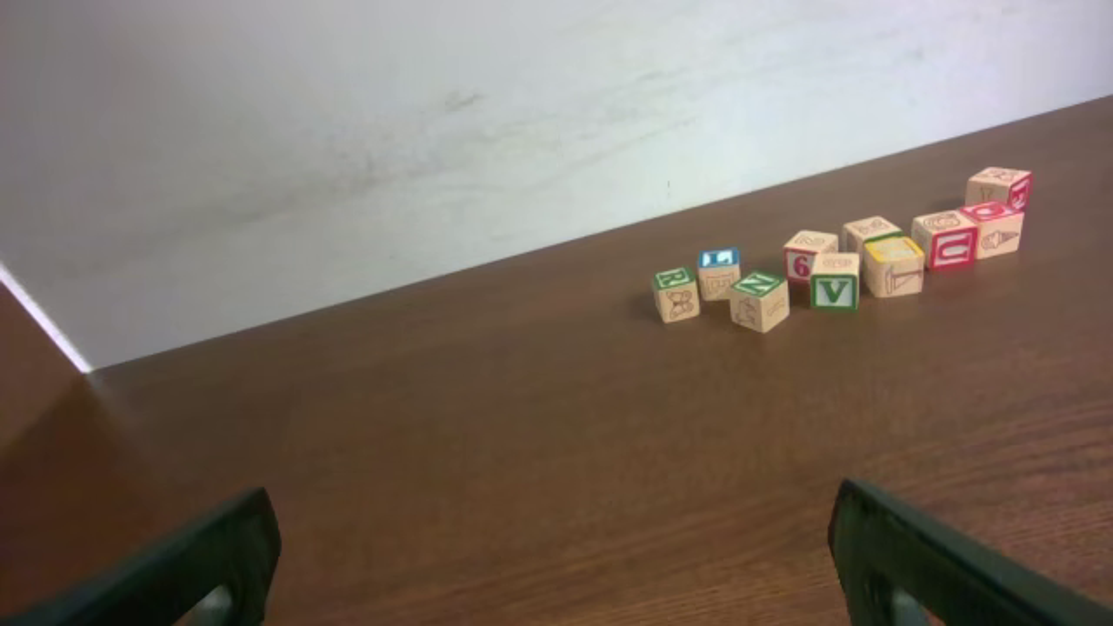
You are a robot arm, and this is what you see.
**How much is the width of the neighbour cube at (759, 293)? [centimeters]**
4.0cm.

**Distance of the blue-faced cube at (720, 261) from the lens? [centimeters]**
44.2cm.

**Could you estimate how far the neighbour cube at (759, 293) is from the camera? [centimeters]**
39.3cm.

